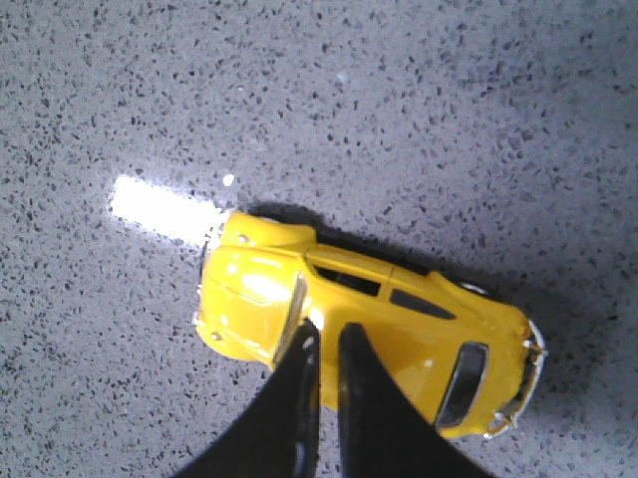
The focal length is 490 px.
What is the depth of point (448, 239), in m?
0.160
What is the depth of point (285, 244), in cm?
14.8
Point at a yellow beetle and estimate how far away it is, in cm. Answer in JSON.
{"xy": [464, 354], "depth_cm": 13.1}
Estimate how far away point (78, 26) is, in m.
0.178
